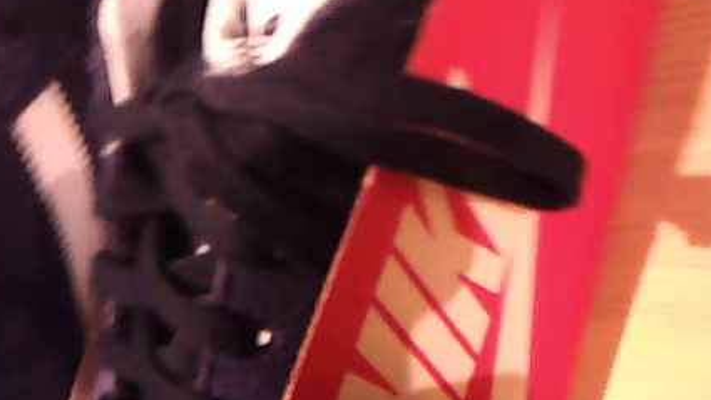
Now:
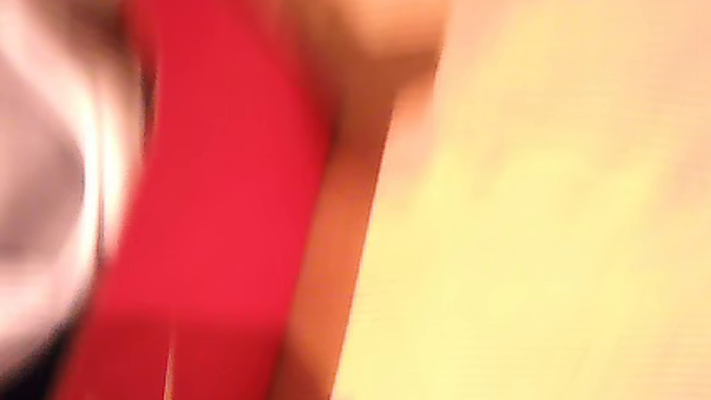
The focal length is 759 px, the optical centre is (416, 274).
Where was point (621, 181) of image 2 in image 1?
out of view
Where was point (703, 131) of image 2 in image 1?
out of view
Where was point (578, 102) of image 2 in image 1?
out of view
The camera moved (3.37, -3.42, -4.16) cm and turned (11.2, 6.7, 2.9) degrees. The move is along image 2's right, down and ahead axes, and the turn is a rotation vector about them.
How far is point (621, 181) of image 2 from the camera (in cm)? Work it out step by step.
Match in image 1: out of view, so can't triangulate
Depth: about 24.6 cm
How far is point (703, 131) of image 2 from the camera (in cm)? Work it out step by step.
Match in image 1: out of view, so can't triangulate
Depth: about 24.2 cm
